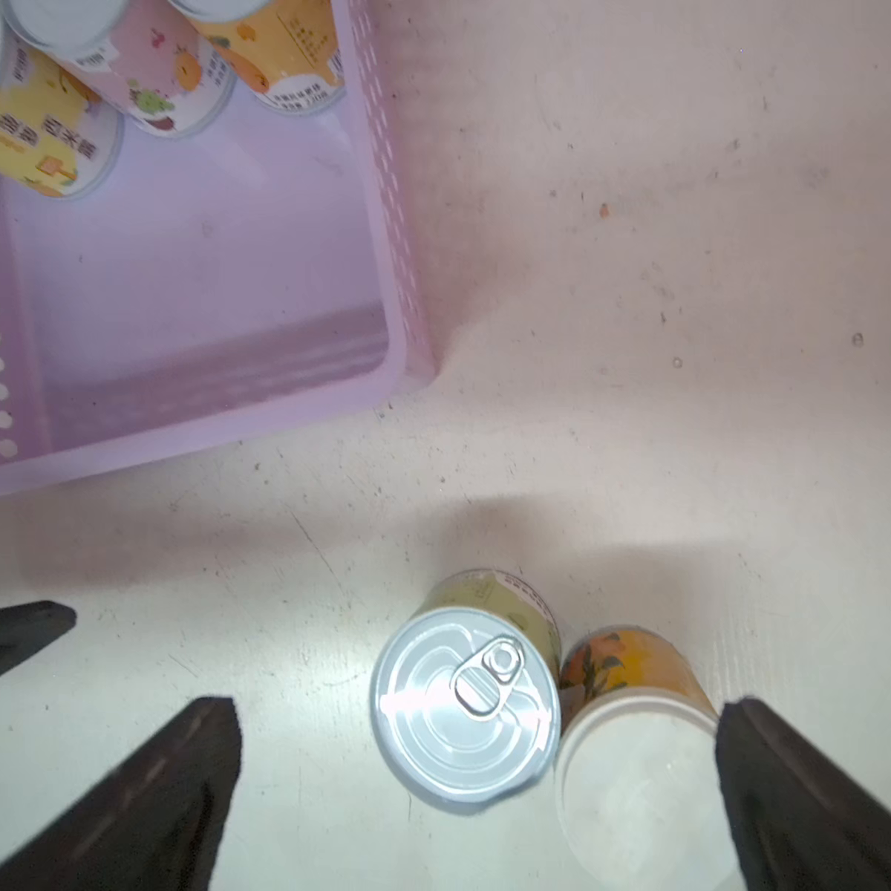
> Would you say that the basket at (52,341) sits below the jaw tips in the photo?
no
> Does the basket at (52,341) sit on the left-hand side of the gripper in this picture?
yes
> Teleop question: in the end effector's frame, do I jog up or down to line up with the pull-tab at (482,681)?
down
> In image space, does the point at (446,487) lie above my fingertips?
yes
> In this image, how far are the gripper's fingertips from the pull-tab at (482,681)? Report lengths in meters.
0.105 meters
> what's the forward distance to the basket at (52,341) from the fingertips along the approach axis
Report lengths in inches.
8.7 inches
